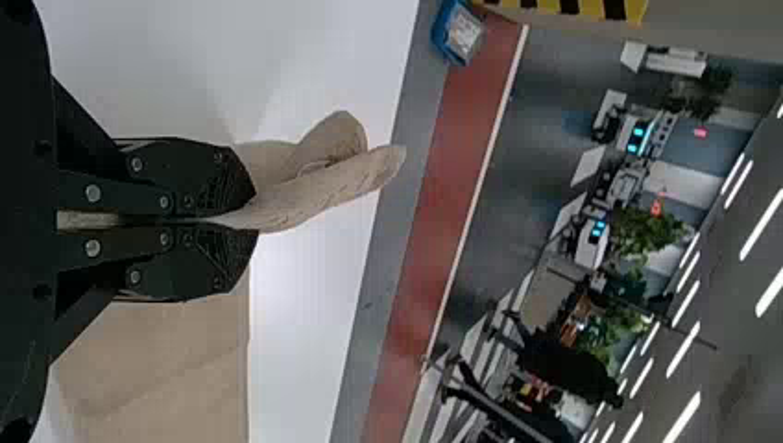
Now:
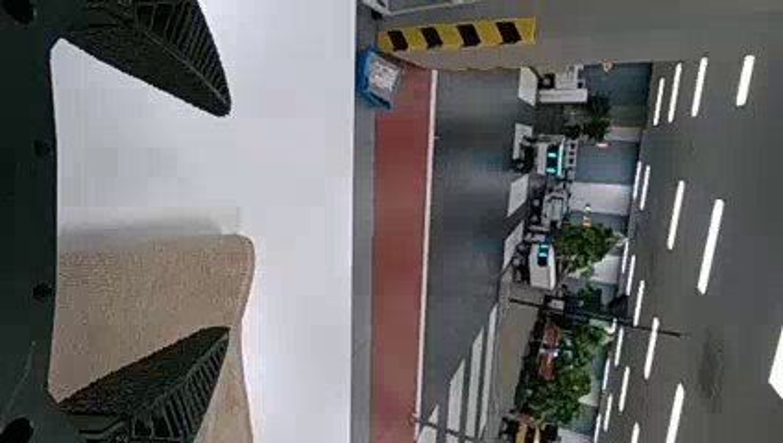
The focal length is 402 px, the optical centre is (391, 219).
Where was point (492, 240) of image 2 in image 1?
[548, 205]
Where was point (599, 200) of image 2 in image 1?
[679, 186]
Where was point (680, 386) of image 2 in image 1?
[698, 394]
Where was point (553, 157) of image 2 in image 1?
[638, 135]
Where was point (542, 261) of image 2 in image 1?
[593, 239]
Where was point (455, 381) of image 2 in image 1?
[472, 331]
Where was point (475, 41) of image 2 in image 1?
[574, 11]
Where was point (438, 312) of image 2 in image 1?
[470, 269]
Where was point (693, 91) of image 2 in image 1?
out of view
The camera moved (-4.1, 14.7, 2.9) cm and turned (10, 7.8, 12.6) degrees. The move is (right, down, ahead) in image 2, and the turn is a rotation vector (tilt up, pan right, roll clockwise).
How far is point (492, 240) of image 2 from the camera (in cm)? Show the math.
In image 1: (548, 205)
Lens distortion: small
Corrected for the turn = (548, 205) rotated by (-10, -7.8, -12.6) degrees = (489, 247)
Parallax in y = 247 - 240 = 7 px, too small to triangulate
Depth by eye: about 563.8 cm
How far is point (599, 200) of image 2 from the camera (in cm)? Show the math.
In image 1: (679, 186)
Lens distortion: small
Corrected for the turn = (679, 186) rotated by (-10, -7.8, -12.6) degrees = (596, 205)
Parallax in y = 205 - 200 = 5 px, too small to triangulate
Depth by eye: about 1291.9 cm
